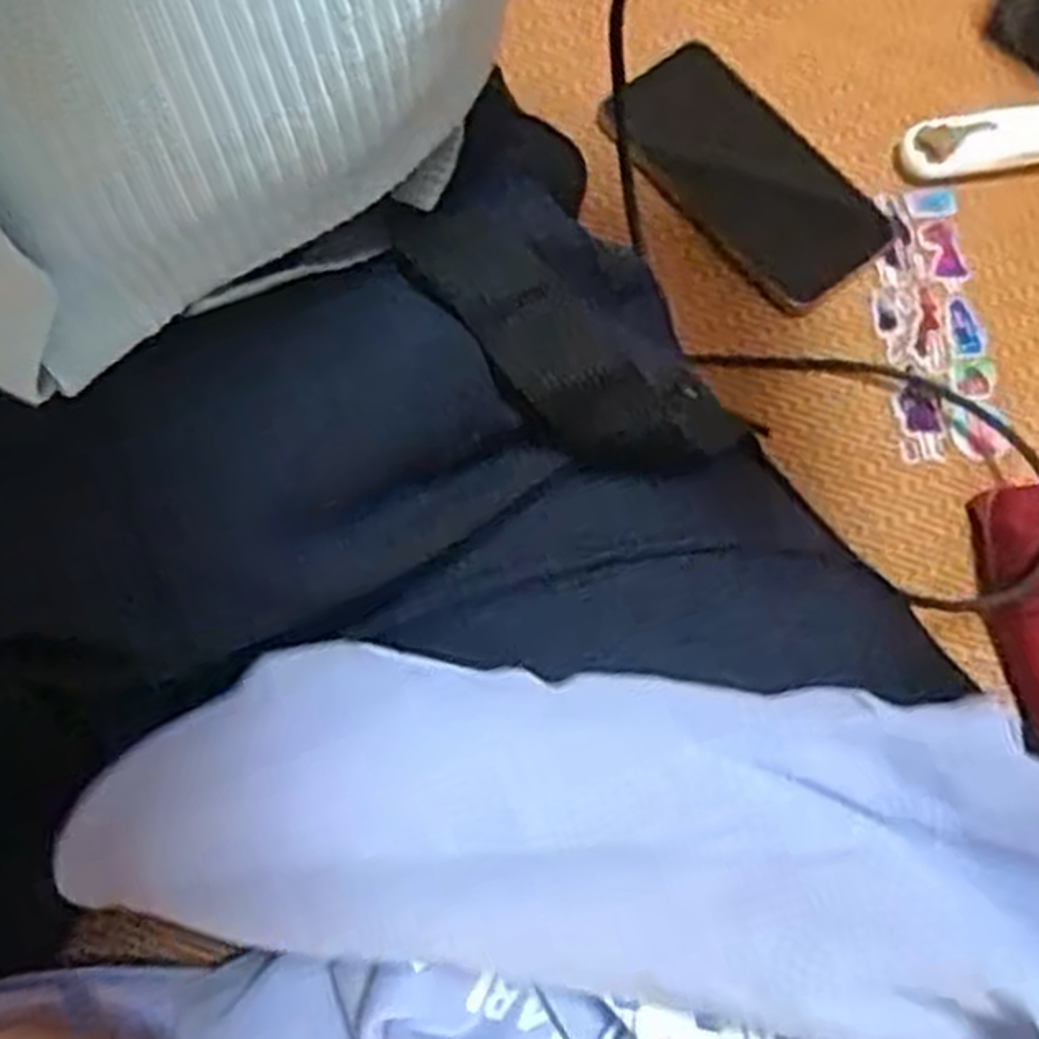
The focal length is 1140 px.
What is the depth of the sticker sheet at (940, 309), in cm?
59.1
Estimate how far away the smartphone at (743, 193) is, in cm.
61.2
